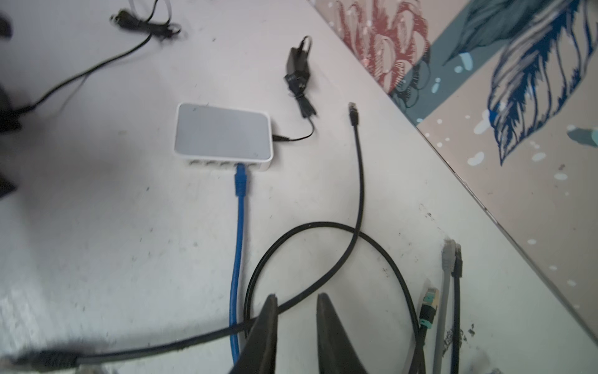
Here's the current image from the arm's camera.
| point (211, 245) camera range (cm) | 20.6 |
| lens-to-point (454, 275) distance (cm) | 27.9 |
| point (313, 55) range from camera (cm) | 38.8 |
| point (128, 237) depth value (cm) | 18.7 |
